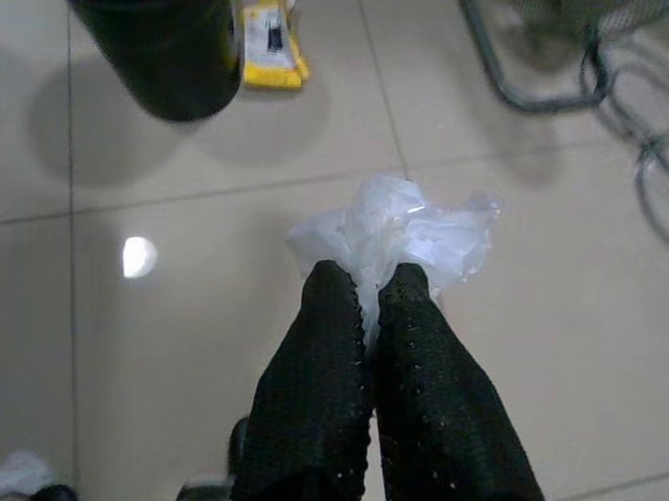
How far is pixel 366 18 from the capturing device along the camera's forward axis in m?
0.903

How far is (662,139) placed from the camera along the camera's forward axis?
875 mm

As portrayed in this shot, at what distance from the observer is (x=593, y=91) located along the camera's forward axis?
89.3 centimetres

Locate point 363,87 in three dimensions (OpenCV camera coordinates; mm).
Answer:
(62, -325, 856)

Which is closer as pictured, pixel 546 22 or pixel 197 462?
pixel 197 462

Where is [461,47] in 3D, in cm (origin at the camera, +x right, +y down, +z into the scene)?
(27.7, -42.8, 90.0)

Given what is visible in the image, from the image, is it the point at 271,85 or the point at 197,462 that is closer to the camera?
the point at 197,462

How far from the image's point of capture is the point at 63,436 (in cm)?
63.4

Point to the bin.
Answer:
(158, 57)

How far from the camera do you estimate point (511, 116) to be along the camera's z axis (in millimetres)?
866

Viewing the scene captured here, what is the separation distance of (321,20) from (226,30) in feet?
0.968

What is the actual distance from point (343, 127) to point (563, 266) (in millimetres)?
501

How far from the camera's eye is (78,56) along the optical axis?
2.757 ft

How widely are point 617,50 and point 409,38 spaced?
471 millimetres

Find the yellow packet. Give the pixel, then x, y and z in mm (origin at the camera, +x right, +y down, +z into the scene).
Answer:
(270,44), at (-124, -402, 834)

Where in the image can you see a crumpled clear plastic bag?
(402, 235)

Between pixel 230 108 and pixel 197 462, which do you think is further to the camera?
pixel 230 108

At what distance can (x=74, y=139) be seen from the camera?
0.795 metres

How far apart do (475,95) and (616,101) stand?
0.309 m

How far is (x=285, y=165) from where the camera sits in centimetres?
80.0
